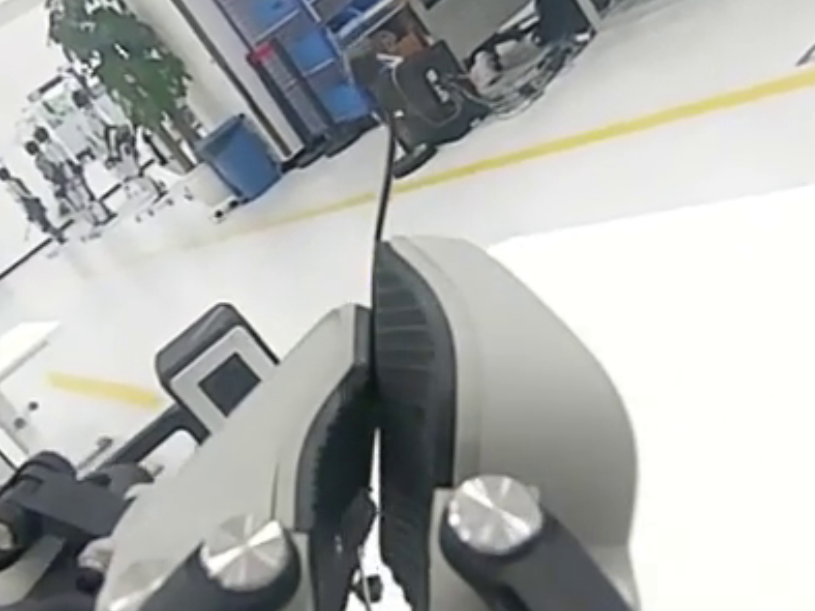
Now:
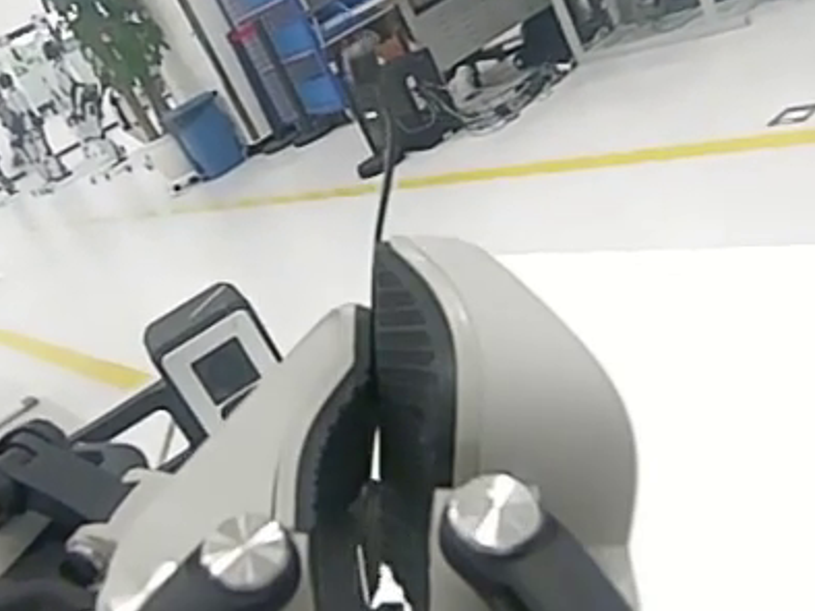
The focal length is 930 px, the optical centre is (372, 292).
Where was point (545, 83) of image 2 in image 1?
[566, 56]
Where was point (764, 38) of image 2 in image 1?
out of view
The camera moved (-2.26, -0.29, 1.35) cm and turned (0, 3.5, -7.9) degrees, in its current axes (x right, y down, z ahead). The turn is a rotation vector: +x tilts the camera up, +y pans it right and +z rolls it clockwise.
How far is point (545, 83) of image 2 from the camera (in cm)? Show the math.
In image 1: (566, 56)
Lens distortion: small
Without the rotation = (566, 56) rotated by (0, -3.5, 7.9) degrees = (538, 83)
Parallax in x = 538 − 545 = -7 px, too small to triangulate
Depth by eye ≈ 405.5 cm
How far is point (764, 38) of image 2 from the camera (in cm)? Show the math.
In image 1: out of view, so can't triangulate
Depth by eye ≈ 330.2 cm
